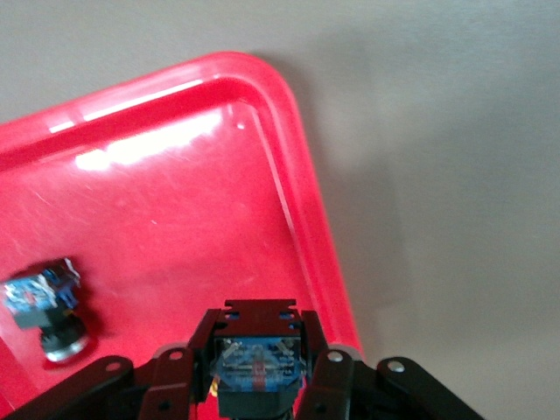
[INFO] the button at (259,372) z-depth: 13 cm
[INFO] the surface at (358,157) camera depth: 22 cm
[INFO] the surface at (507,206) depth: 23 cm
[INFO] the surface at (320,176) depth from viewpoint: 22 cm
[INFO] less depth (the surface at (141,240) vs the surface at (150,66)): the surface at (150,66)
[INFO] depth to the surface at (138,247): 24 cm
